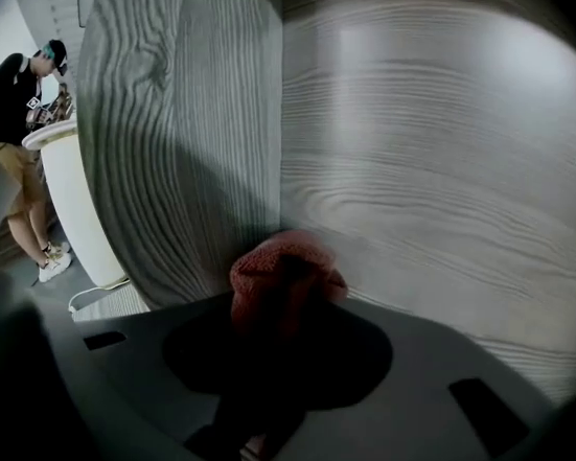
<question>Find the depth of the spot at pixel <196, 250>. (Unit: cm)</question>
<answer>Its depth is about 9.4 cm.</answer>
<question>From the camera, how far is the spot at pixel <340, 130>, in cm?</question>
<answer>The depth is 9.9 cm.</answer>
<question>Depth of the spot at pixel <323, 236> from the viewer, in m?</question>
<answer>About 0.146 m from the camera.</answer>
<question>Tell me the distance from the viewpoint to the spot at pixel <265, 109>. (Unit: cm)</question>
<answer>It's 9.8 cm away.</answer>
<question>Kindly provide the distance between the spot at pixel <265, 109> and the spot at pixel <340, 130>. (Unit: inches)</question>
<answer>Approximately 2.3 in.</answer>
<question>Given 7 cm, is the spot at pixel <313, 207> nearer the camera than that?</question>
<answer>no</answer>
